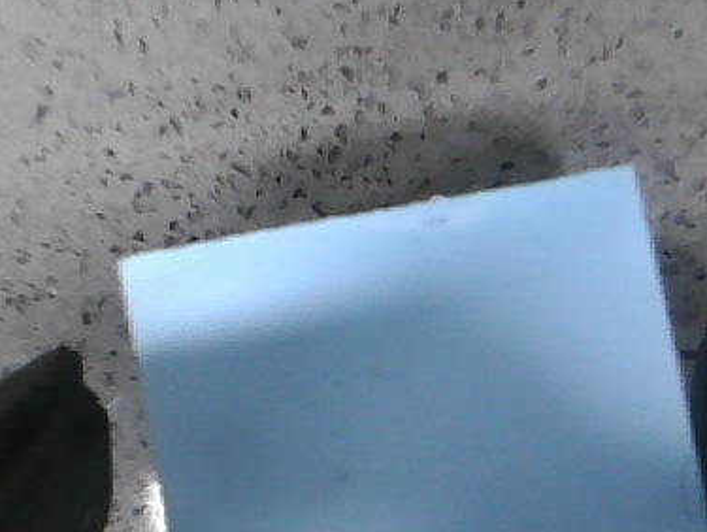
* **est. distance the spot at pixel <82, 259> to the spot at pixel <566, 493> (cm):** 9.9
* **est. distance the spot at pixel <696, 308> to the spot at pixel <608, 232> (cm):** 6.5
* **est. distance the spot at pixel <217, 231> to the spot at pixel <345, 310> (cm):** 6.6
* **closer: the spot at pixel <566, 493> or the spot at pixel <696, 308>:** spot at pixel <566, 493>
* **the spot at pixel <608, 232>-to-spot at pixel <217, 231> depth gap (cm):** 6.5
